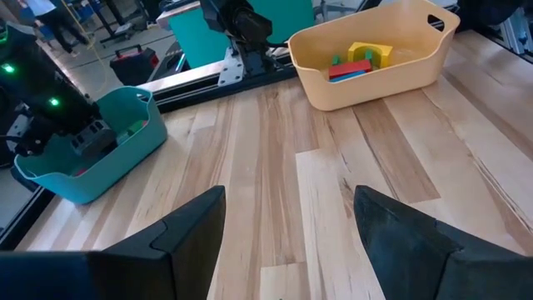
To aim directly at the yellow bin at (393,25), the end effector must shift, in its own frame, up.
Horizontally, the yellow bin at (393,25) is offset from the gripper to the right.
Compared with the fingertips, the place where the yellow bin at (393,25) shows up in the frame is higher.
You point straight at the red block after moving 9.6 cm to the right and 3.3 cm up.
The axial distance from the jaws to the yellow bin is 36.9 cm.
